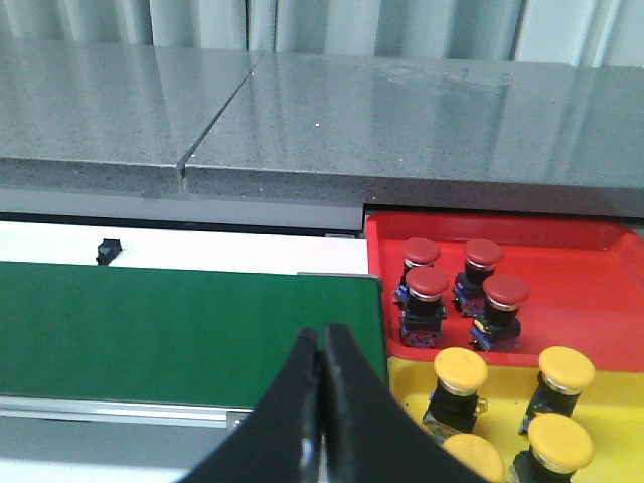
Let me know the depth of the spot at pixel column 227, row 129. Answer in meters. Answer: 0.693 m
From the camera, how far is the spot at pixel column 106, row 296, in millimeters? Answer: 423 mm
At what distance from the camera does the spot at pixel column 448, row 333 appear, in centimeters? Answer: 49.1 cm
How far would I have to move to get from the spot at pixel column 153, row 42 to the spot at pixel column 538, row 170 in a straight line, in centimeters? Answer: 92.0 cm
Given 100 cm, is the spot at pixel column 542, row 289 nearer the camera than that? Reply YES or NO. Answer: YES
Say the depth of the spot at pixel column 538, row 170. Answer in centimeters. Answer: 60.3 cm
